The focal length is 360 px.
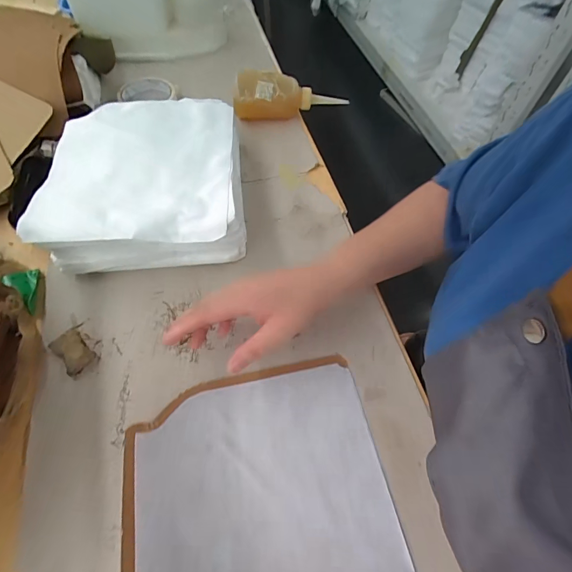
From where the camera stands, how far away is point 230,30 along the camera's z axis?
26.93 inches

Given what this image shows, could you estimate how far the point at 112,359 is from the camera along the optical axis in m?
0.37

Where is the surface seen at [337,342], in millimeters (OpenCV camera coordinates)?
(54, 60, 380)

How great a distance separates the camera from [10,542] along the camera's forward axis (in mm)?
289

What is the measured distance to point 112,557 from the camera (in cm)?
28.7

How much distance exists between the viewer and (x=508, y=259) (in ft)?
0.81

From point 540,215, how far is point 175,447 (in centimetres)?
32.7

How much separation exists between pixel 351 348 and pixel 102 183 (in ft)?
1.10

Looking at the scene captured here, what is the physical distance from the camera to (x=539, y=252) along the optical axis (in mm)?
226

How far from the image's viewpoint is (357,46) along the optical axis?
2.16m

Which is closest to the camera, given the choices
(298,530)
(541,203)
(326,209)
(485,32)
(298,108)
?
(541,203)

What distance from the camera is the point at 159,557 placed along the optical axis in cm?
25.4

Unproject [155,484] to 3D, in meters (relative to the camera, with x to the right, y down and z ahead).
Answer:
(-0.104, 0.158, 0.285)

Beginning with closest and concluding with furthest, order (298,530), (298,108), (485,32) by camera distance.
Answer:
(298,530)
(298,108)
(485,32)

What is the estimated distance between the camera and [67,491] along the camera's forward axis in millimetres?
308

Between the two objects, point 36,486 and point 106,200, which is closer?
point 36,486

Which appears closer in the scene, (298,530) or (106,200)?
(298,530)

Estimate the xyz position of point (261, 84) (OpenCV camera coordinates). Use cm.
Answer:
(-3.6, -29.7, 53.1)

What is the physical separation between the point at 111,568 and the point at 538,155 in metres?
0.44

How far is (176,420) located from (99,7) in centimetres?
67.7

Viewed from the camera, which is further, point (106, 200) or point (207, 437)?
point (106, 200)

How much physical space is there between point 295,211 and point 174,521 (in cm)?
35.9

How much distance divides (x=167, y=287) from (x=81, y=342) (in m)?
0.10
